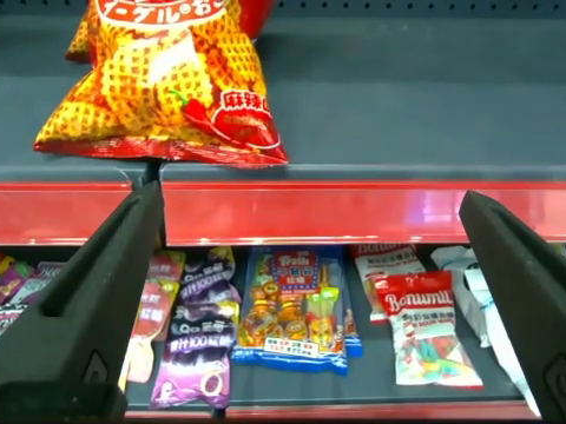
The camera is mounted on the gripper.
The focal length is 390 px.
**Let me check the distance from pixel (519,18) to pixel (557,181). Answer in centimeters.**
32.7

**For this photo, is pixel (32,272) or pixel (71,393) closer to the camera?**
pixel (71,393)

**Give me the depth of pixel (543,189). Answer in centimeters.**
24.5

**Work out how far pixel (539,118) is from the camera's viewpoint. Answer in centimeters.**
30.2

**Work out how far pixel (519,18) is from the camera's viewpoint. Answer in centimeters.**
46.7

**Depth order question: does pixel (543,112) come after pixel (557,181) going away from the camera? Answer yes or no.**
Yes

